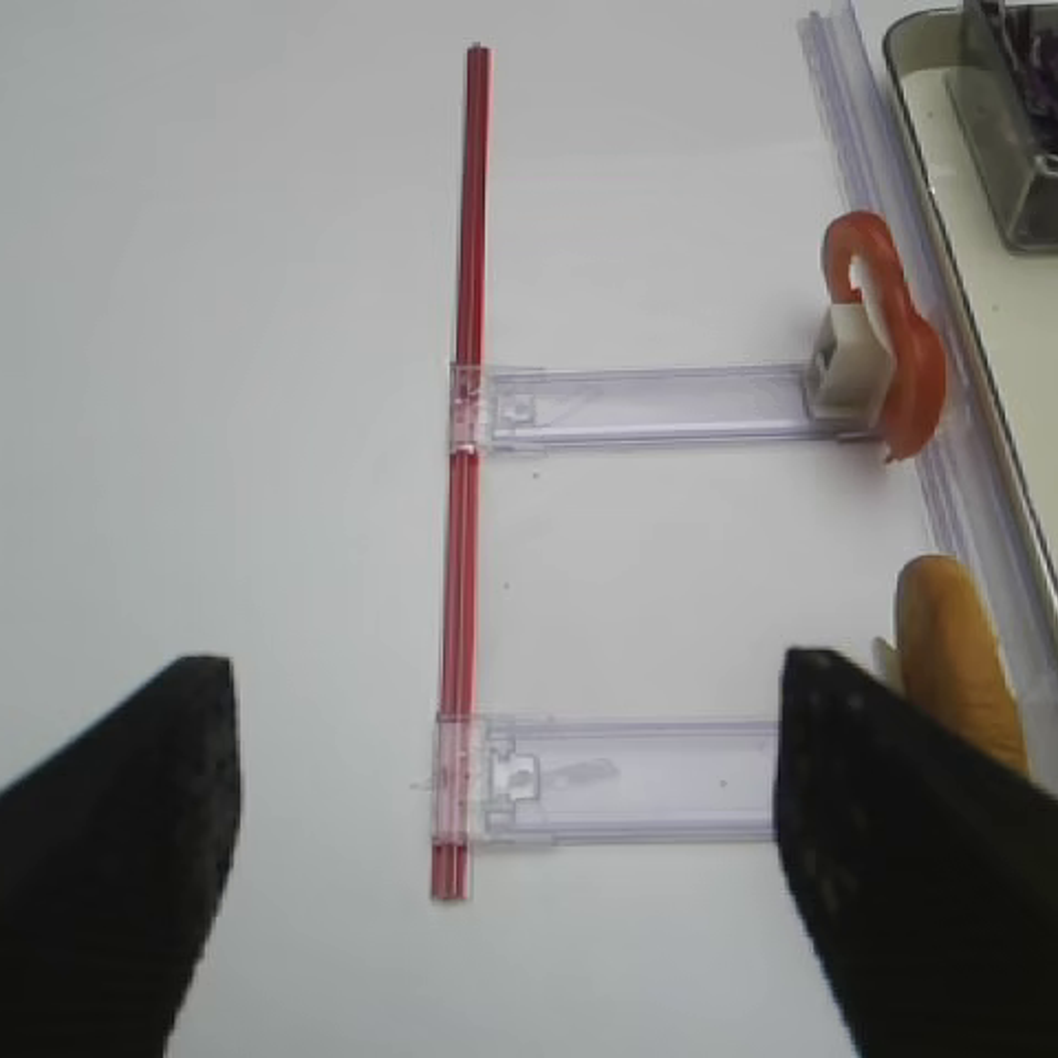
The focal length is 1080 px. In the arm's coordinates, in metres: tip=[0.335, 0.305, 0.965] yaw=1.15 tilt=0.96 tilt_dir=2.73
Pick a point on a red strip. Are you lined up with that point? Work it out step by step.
Red strip: at (466, 444)
Where the gripper would land if lowered vertically: (521, 1001)
Error right in the picture ~ -0.015 m
Error up in the picture ~ 0.181 m
Picture right, in the arm's axes = (cos(yaw), sin(yaw)) = (cos(1.15), sin(1.15)) = (0.408, 0.913)
Picture up, in the arm's axes = (-sin(yaw), cos(yaw)) = (-0.913, 0.408)
Move = error right * picture right + error up * picture up = -0.015 * (0.408, 0.913) + 0.181 * (-0.913, 0.408) = (-0.171, 0.060) m
New position = tip + move = (0.335, 0.305) + (-0.171, 0.060) = (0.164, 0.365) m
Length of the move = sqrt((-0.171)**2 + 0.060**2) = 0.181 m
Lined up (within 0.02 m)? 0.181 >= 0.02, so no
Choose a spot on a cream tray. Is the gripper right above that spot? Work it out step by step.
Cream tray: at (1030, 444)
Where the gripper would land if lowered vertically: (521, 1001)
Error right in the picture ~ 0.182 m
Error up in the picture ~ 0.172 m
Picture right, in the arm's axes = (cos(yaw), sin(yaw)) = (cos(1.15), sin(1.15)) = (0.408, 0.913)
Picture up, in the arm's axes = (-sin(yaw), cos(yaw)) = (-0.913, 0.408)
Move = error right * picture right + error up * picture up = 0.182 * (0.408, 0.913) + 0.172 * (-0.913, 0.408) = (-0.083, 0.236) m
New position = tip + move = (0.335, 0.305) + (-0.083, 0.236) = (0.252, 0.541) m
Length of the move = sqrt((-0.083)**2 + 0.236**2) = 0.250 m
Lined up (within 0.02 m)? 0.250 >= 0.02, so no
